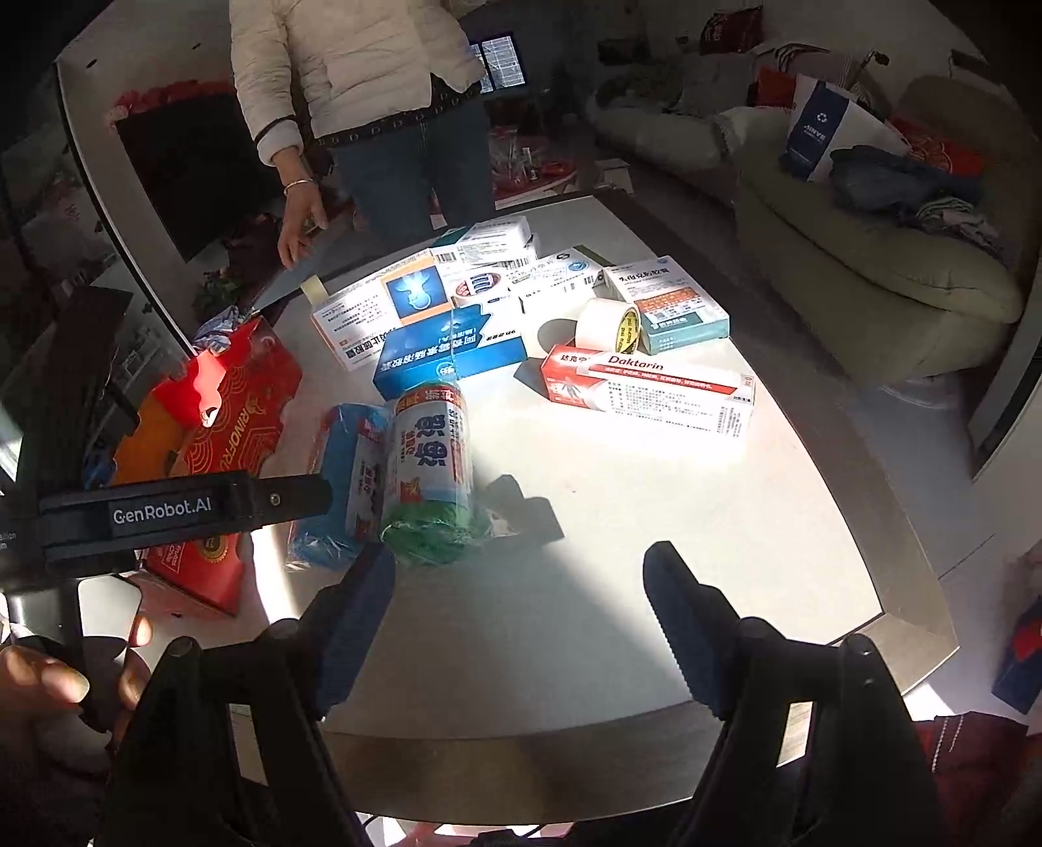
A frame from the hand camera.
For a two-finger grasp, how wide is the cardboard box seen at <703, 398>?
Around 38 mm
Pick the nearer of the cardboard box seen at <703, 398> and the beige tape roll seen at <609, 324>.
The cardboard box
